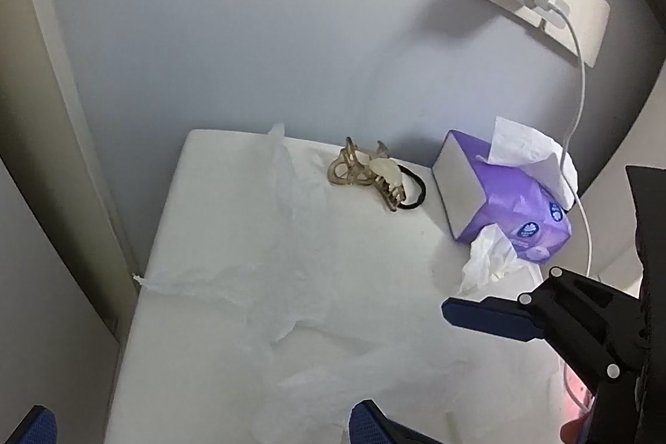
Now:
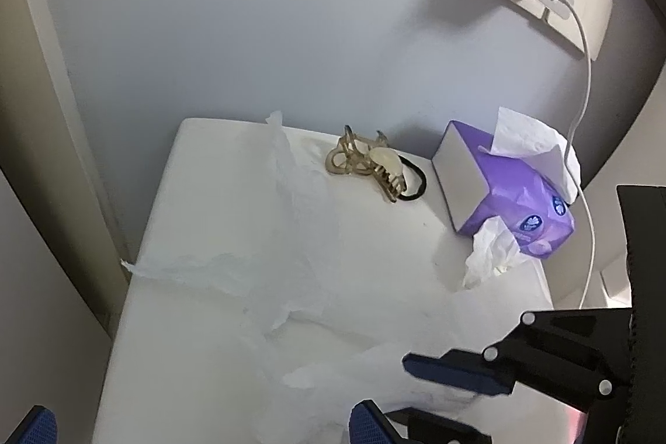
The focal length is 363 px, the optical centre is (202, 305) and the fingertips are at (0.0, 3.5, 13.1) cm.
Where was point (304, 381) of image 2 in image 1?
[304, 385]
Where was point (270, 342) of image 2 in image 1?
[272, 349]
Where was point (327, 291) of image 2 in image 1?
[327, 299]
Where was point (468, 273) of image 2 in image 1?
[465, 279]
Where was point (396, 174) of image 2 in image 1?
[396, 184]
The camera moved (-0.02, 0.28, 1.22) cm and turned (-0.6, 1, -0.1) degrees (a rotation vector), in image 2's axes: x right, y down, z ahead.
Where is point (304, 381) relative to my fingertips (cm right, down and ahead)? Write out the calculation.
In image 1: (304, 385)
Lens distortion: small
Without the rotation = (304, 385) rotated by (0.6, -1, 0.1) degrees = (297, 381)
Parallax in x = 297 - 304 = -7 px, too small to triangulate
Depth by eye ≈ 20.6 cm
Right of the camera ≈ 6.1 cm
Down from the camera ≈ 4.5 cm
From the fingertips = (right, down, depth) - fingertips = (6.1, 4.5, 20.6) - (0.0, 3.5, 13.1) = (6.1, 1.0, 7.5) cm
Between the fingers? no
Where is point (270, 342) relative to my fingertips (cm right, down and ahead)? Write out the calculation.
In image 1: (272, 349)
Lens distortion: small
Without the rotation = (272, 349) rotated by (0.6, -1, 0.1) degrees = (265, 345)
Parallax in x = 265 - 270 = -5 px, too small to triangulate
Depth by eye ≈ 21.7 cm
Right of the camera = (x - centre x) * depth / focal length = (270 - 202) * 21.7 / 363 = 4.1 cm
Down from the camera = (y - centre y) * depth / focal length = (342 - 305) * 21.7 / 363 = 2.2 cm
From the fingertips = (right, down, depth) - fingertips = (4.1, 2.2, 21.7) - (0.0, 3.5, 13.1) = (4.1, -1.3, 8.6) cm
Between the fingers? no
